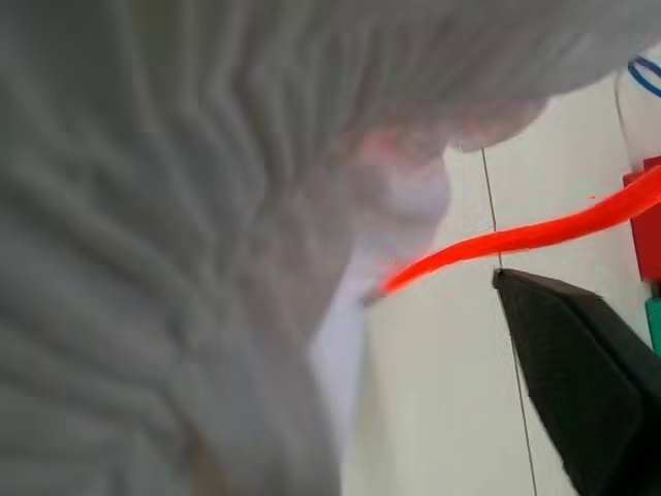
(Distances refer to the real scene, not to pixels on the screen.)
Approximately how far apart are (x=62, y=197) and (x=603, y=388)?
0.428 ft

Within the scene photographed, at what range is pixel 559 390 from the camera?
0.076m

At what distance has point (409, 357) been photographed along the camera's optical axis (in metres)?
0.225

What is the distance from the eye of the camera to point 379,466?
0.683ft

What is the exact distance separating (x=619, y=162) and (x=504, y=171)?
217 millimetres

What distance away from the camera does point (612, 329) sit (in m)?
0.070

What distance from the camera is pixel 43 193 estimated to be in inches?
4.27

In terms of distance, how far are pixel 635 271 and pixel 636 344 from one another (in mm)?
453

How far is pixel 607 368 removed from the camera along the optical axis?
6.5 centimetres

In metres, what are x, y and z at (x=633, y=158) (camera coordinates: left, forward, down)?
(-0.328, 0.433, -0.095)

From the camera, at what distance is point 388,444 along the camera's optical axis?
0.213m

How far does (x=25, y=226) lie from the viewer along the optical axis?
109 mm

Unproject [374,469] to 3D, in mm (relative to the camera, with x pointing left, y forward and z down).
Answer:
(-24, 206, 113)

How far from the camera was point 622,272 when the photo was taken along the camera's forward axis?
409 millimetres

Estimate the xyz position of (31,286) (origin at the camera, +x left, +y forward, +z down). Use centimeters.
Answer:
(7.8, 10.7, 1.0)

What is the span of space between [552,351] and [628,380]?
0.017m
